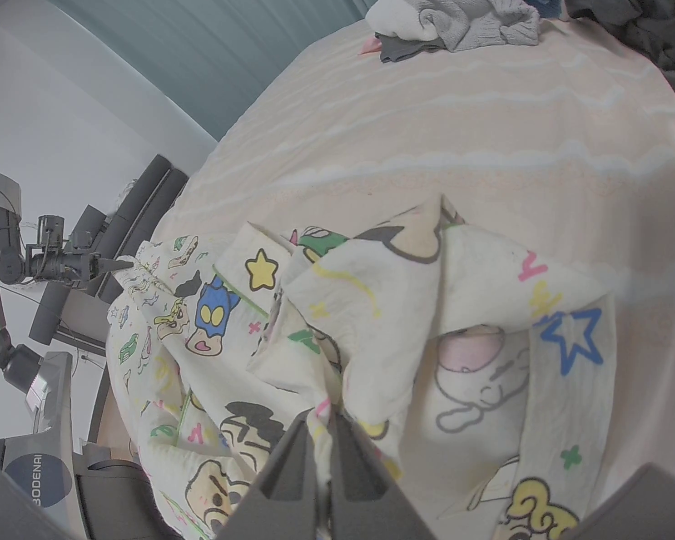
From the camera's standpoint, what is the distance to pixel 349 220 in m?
0.153

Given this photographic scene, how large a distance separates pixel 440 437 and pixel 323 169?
203 millimetres

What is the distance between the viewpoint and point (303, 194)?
0.195m

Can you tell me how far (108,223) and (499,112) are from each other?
2135 mm

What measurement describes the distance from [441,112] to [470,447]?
0.215 metres

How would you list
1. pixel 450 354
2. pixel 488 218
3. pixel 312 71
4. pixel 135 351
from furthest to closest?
pixel 312 71 → pixel 135 351 → pixel 488 218 → pixel 450 354

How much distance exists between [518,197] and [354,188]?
0.342ft

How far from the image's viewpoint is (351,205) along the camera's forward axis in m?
0.159

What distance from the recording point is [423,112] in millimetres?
173

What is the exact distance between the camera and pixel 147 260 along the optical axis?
0.330 metres

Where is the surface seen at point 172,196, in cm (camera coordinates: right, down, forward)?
(-131.7, -61.7, 160.4)

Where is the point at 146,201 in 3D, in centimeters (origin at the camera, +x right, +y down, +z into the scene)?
(-143.9, -55.1, 143.4)

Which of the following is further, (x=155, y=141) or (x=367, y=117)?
(x=155, y=141)

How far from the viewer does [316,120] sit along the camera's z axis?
273 mm

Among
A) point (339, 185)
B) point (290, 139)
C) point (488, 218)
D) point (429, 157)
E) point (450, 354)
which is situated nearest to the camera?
point (450, 354)

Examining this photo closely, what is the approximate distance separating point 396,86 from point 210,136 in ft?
7.349

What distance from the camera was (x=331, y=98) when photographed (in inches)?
11.64

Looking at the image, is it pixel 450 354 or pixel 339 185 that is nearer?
pixel 450 354

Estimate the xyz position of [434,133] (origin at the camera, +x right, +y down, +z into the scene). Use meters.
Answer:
(0.072, -0.100, 0.155)

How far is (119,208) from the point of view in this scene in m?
1.258

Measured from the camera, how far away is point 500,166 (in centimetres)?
11.5

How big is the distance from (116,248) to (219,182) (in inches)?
63.90

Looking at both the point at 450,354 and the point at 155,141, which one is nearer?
the point at 450,354
